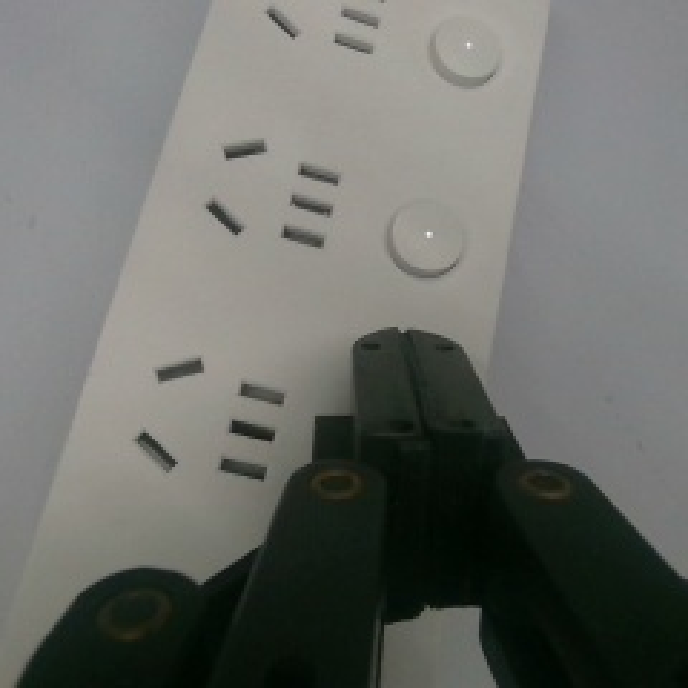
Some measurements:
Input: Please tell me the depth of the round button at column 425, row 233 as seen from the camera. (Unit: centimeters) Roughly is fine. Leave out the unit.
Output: 12
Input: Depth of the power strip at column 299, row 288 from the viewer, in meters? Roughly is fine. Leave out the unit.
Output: 0.11
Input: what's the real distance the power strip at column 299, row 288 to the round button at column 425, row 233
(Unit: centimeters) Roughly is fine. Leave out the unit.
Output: 3
